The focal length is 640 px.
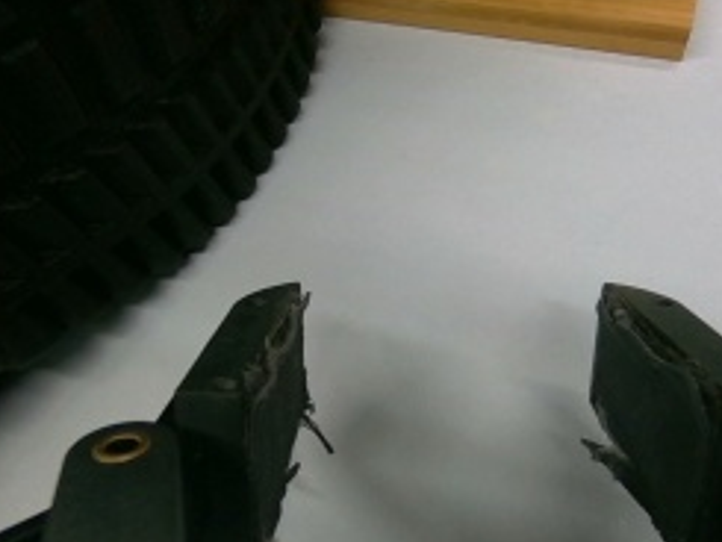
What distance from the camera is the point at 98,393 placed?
129 mm

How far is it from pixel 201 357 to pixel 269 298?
1.8 cm

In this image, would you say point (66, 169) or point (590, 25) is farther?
point (590, 25)

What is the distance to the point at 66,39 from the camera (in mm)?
107

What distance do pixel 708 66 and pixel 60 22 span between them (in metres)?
0.144

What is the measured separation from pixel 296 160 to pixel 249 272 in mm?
34

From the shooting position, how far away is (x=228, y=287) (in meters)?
0.139

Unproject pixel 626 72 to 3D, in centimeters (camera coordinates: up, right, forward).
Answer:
(5.0, 6.7, 16.0)

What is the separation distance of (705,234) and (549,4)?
7.5cm

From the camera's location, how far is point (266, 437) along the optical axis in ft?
0.246

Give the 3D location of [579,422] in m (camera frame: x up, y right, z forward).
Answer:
(-0.027, 0.039, 0.111)

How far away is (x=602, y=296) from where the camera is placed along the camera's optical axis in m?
0.091

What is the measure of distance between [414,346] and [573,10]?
0.100 meters

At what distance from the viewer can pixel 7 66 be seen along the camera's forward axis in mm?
100

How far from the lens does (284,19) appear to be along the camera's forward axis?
156 mm

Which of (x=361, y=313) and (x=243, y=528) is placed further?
(x=361, y=313)

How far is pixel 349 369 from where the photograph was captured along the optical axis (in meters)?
0.124

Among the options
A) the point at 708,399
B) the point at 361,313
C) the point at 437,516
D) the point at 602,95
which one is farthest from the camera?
the point at 602,95

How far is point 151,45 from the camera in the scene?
120 millimetres

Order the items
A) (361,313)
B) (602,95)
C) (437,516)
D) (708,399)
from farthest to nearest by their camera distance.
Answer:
(602,95)
(361,313)
(437,516)
(708,399)

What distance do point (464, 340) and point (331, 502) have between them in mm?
39

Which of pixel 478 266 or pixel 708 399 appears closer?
pixel 708 399

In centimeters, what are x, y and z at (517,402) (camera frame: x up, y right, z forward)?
(-2.4, 2.9, 11.5)
